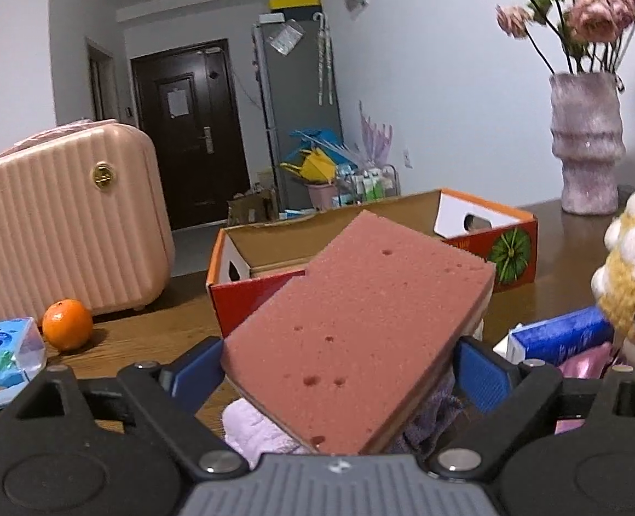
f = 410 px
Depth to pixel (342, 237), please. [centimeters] I'd say 17.4cm.
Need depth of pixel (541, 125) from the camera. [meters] 0.947m, roughly.
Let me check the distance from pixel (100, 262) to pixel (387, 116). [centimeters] 189.0cm
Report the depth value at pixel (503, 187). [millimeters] Pixel (503, 187) sits about 1200mm away.
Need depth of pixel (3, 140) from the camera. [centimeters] Close to 208.8cm.
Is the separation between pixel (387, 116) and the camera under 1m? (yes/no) No
